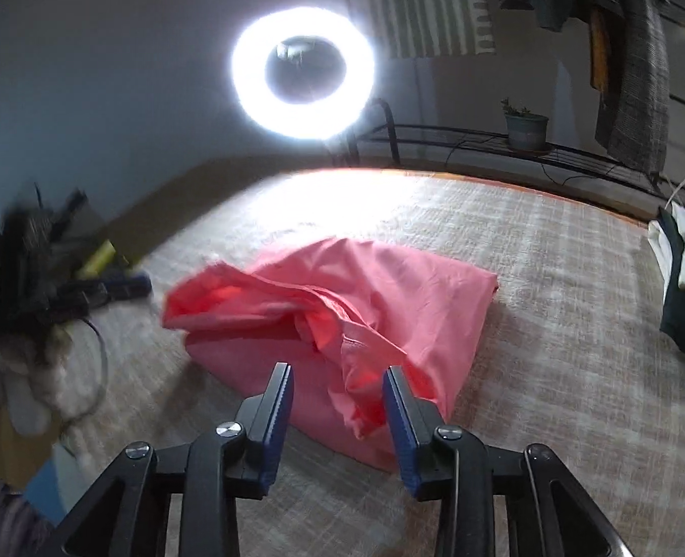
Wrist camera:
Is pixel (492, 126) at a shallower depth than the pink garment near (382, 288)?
no

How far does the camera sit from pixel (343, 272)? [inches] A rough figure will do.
11 inches

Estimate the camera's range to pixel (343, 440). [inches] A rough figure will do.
6 inches

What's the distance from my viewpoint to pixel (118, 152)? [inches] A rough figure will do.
72 inches

